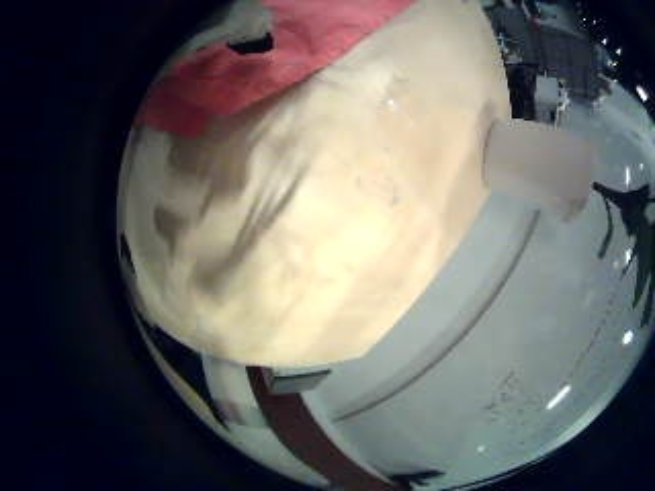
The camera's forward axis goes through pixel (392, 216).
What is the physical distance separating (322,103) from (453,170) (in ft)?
0.630

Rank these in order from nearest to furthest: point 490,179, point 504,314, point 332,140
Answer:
point 332,140 < point 490,179 < point 504,314

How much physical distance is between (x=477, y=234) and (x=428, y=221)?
2.154 feet

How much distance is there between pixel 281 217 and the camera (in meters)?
0.103

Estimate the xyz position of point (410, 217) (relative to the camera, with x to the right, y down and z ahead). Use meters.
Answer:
(0.023, 0.002, 0.198)

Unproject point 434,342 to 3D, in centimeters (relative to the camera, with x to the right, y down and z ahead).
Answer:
(21.0, 63.2, 61.4)

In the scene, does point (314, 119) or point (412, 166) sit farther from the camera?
point (412, 166)

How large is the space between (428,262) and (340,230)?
208 mm

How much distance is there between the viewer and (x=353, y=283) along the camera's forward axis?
0.183 meters

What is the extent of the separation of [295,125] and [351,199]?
75 millimetres

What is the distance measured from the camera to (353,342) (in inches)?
10.10

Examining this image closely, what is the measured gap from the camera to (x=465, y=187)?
0.864 ft

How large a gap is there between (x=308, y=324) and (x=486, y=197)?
17.70 inches

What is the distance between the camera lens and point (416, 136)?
15.0 cm

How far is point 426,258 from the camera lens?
279 mm

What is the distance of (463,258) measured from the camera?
73.5 centimetres

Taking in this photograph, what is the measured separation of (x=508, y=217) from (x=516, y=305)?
17.38 inches

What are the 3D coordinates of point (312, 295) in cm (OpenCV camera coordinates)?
(-9.2, 9.0, 15.0)

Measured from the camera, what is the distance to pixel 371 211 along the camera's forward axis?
15.6cm

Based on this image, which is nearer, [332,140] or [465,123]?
[332,140]

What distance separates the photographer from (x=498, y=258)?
0.646 m

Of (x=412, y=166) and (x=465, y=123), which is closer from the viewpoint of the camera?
(x=412, y=166)

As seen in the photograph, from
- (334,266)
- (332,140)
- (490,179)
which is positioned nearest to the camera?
(332,140)
